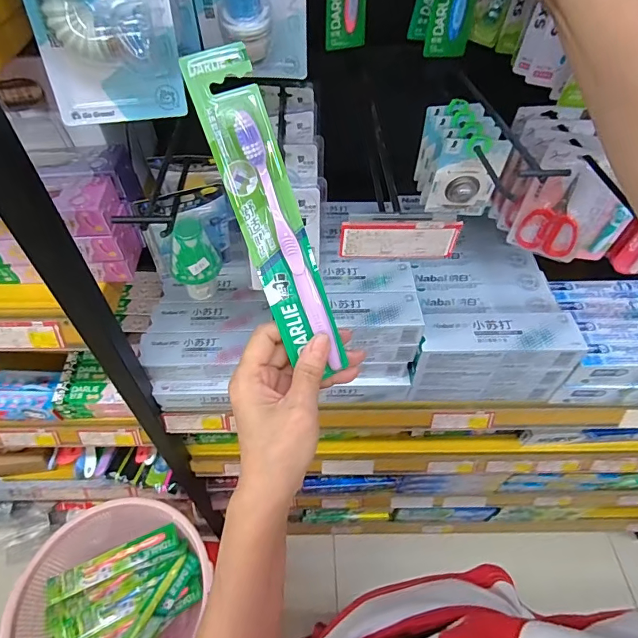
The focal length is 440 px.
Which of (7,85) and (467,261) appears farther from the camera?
(467,261)

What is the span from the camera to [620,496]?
1075 mm

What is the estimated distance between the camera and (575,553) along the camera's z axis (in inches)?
54.09

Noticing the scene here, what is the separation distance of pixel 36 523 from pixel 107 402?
70.5 centimetres

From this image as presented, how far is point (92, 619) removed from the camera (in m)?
0.743

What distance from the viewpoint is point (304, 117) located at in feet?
1.719

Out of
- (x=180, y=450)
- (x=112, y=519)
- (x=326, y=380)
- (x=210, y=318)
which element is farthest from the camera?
(x=112, y=519)

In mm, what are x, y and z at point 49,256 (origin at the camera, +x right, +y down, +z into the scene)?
(-241, -56, 383)

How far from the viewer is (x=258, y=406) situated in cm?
29.2

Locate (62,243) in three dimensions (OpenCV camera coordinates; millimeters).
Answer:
(-230, -68, 386)

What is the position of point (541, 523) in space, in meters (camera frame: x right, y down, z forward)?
(0.590, 0.543, 1.205)

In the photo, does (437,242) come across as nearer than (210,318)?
Yes

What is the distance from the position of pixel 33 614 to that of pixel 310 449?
2.662ft

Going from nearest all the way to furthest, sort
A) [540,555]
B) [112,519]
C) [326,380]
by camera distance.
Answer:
[326,380] < [112,519] < [540,555]

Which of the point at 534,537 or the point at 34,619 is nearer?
the point at 34,619

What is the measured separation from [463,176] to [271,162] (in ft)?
0.928

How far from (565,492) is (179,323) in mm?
935

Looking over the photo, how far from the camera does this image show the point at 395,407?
2.214 ft

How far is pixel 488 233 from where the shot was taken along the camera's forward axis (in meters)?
0.717

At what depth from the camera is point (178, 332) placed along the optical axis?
0.627 meters

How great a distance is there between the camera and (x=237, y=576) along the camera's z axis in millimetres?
287

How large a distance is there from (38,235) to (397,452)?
0.689 meters

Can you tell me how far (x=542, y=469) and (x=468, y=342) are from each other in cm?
45.1
